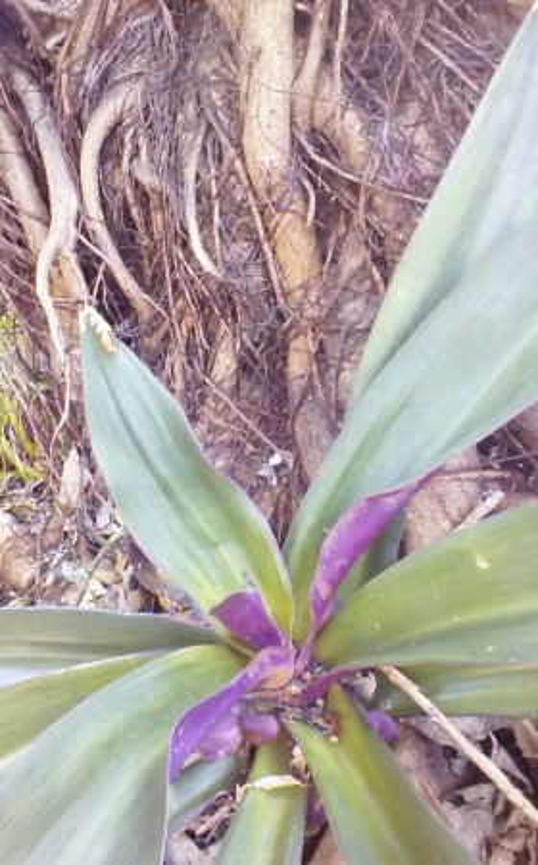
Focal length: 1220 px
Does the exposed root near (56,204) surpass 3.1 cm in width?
no
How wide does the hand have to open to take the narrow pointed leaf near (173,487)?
5.0 cm
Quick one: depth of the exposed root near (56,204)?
84.9 cm
